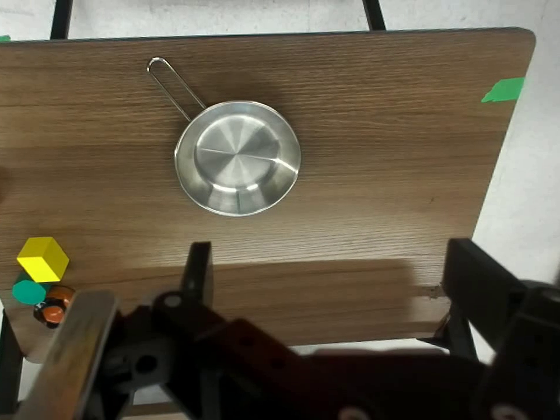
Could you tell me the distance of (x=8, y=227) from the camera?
1.586 feet

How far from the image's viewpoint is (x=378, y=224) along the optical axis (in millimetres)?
544

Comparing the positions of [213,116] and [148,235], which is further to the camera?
[148,235]

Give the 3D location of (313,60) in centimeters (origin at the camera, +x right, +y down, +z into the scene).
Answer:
(3.3, -15.1, 43.5)

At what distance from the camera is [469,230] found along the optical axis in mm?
565

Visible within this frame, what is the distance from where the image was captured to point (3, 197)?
464mm

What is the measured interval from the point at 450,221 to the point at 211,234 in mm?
300

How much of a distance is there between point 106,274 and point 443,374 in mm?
510

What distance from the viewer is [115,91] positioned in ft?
1.388

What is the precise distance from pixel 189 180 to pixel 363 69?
0.220 metres

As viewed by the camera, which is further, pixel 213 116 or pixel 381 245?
pixel 381 245

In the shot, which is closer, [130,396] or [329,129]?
[130,396]

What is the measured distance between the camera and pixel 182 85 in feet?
1.412

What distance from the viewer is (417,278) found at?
596mm

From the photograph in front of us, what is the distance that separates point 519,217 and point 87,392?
5.016 feet

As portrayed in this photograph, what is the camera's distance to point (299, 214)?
0.523 metres

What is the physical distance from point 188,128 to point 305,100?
0.127 metres

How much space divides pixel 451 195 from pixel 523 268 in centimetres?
117.3

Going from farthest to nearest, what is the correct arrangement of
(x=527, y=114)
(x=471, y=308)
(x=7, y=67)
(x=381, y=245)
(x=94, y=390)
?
(x=527, y=114) → (x=381, y=245) → (x=7, y=67) → (x=471, y=308) → (x=94, y=390)

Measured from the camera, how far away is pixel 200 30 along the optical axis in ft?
3.408

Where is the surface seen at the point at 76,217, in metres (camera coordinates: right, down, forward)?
(-0.239, 0.008, 0.488)

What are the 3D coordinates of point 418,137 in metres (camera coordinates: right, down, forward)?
(0.155, -0.082, 0.492)

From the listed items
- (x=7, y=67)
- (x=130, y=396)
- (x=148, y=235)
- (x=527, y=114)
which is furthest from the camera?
(x=527, y=114)
